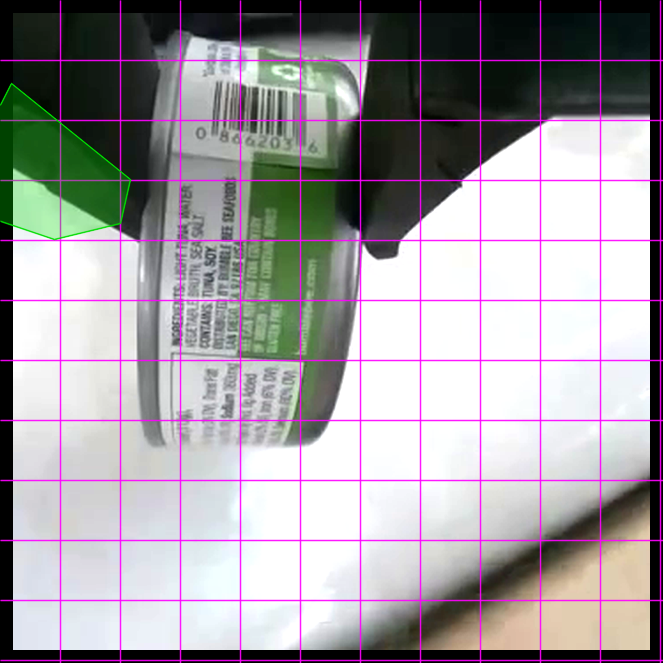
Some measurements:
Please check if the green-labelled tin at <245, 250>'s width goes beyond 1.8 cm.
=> Yes.
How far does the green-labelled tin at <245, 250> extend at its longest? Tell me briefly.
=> Around 6.8 cm, longest side.
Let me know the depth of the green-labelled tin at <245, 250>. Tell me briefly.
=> Approximately 8.4 cm.
